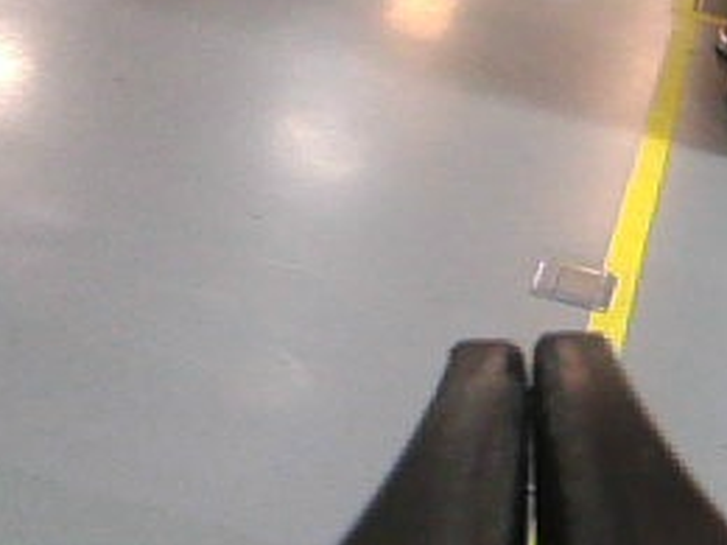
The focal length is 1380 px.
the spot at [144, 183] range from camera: 2.17 meters
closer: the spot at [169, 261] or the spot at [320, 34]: the spot at [169, 261]
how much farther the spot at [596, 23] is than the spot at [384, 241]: 1.03 meters
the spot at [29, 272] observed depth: 1.91 meters
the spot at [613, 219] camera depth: 2.27 meters
